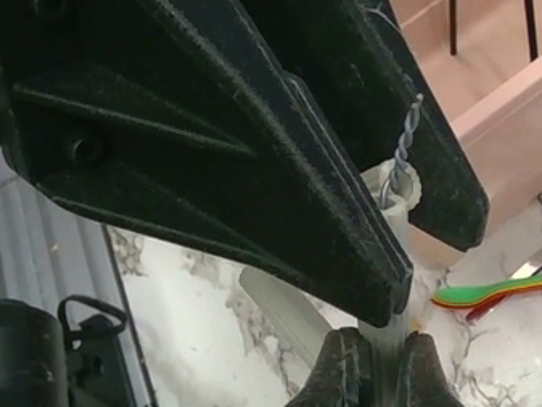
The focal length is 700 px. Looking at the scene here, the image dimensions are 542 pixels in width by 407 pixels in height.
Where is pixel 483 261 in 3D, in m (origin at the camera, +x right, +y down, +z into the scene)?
(0.142, 0.038, 0.453)

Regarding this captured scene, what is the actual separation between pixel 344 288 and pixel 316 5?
0.180 ft

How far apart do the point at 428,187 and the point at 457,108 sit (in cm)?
41.6

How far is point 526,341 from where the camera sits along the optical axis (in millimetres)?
411

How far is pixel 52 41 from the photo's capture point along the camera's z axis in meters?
0.139

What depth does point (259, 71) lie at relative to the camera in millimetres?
117

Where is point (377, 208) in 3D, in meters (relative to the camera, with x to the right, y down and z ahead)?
(0.019, 0.001, 0.121)

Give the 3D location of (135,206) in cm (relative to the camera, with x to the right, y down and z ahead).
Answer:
(-2.6, 0.1, 14.7)

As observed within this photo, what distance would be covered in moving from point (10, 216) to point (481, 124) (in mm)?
464

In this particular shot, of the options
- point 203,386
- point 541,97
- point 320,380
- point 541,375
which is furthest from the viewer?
point 203,386

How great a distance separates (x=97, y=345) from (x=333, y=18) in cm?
44.7

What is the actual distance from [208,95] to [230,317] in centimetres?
40.3

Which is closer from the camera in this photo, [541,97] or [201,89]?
[201,89]

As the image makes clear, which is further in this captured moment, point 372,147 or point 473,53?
point 473,53

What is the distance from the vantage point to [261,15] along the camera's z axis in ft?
0.490

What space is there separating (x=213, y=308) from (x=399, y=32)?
409mm

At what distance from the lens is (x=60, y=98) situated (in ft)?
0.451

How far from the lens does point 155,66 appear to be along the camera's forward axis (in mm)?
130

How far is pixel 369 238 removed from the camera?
11.8cm

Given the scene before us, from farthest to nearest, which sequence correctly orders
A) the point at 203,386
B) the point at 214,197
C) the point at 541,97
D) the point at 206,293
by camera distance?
the point at 206,293 → the point at 203,386 → the point at 541,97 → the point at 214,197

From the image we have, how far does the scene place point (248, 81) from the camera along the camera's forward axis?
0.115 m

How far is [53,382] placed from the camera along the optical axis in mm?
403

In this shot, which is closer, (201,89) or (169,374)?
(201,89)
